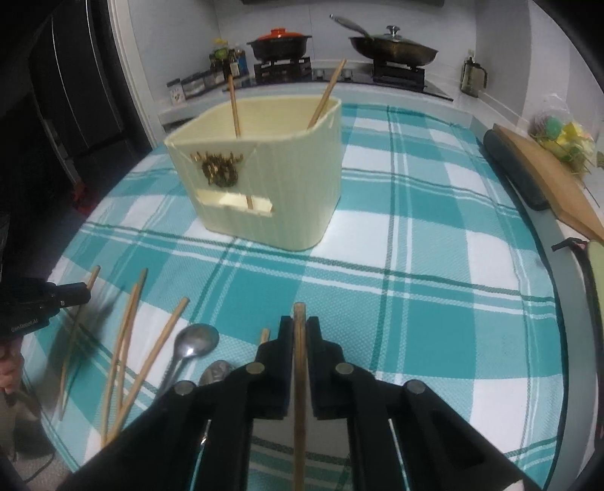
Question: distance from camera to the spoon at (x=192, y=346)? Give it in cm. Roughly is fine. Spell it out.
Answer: Seventeen centimetres

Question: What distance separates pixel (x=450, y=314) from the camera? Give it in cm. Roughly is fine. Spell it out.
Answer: Eighteen centimetres

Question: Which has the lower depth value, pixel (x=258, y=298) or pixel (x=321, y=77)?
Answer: Pixel (x=258, y=298)

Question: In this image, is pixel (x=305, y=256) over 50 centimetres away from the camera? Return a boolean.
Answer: False

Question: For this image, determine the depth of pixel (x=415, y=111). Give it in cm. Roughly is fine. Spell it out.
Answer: Forty-five centimetres

